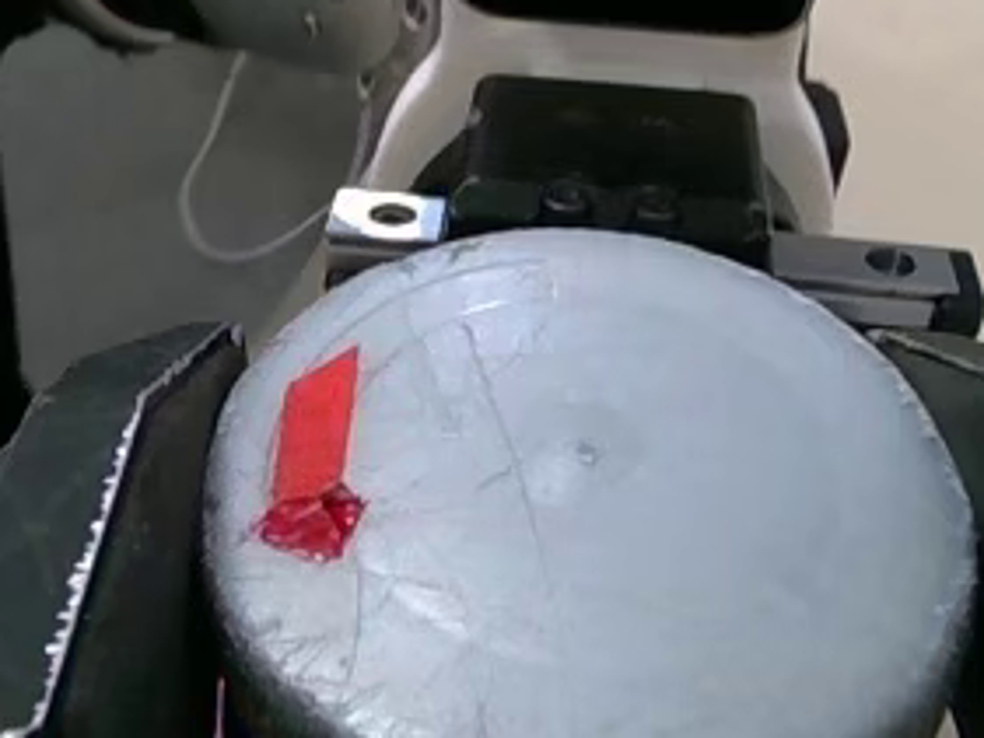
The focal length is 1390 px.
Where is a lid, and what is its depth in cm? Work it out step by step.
Position in the image: (590, 554)
Edges: (211, 575), (971, 575)
Span in pixels = 971 − 211 = 760 px
True span ≈ 4.3 cm
Distance from the camera = focal length × true span / span in pixels = 1390 × 4.3 / 760 = 7.9 cm
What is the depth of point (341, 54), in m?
0.319
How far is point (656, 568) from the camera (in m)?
0.077
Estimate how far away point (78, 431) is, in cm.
7.6
